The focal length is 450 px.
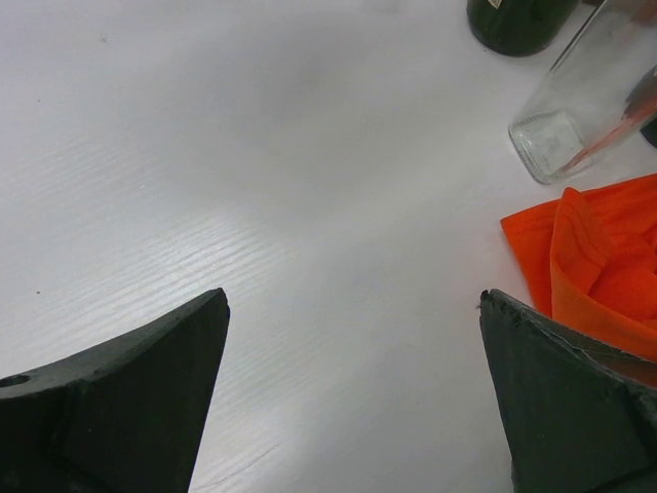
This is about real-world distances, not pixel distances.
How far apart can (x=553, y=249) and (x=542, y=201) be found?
10.0cm

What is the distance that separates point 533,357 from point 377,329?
172mm

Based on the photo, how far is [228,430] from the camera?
255 millimetres

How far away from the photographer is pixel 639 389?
0.064 metres

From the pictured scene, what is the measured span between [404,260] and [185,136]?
0.169m

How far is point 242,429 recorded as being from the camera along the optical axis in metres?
0.255

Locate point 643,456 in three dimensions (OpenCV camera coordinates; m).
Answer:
(0.046, 0.031, 0.062)

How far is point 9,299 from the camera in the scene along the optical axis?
0.275 meters

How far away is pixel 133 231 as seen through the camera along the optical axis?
286mm

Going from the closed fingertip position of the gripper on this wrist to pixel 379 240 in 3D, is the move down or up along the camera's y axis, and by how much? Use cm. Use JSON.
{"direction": "up", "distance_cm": 2.1}

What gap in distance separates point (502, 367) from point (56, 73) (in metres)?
0.342

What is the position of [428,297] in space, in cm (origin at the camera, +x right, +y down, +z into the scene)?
(6.3, 3.2, 27.6)

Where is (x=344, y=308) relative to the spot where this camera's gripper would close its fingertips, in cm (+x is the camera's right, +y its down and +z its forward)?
(0.2, 2.1, 12.4)

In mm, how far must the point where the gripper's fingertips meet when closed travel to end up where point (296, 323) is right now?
128

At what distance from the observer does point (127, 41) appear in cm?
32.5

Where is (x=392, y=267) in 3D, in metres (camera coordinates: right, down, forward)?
(0.041, 0.013, 0.281)

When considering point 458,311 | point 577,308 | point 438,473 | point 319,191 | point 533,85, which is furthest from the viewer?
point 533,85

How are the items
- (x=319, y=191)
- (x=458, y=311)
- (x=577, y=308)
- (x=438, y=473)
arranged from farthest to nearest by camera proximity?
(x=319, y=191), (x=458, y=311), (x=438, y=473), (x=577, y=308)

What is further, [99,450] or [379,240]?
[379,240]

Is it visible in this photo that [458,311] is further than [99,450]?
Yes

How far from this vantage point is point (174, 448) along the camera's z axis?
108 mm

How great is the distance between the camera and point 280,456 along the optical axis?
0.251 meters

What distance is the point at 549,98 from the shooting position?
270 mm

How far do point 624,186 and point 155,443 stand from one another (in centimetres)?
31.9

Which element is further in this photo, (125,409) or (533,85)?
(533,85)

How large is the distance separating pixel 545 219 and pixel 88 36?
1.110 ft

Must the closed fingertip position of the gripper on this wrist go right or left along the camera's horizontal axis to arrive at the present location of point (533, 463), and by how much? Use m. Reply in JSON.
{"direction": "right", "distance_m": 0.041}
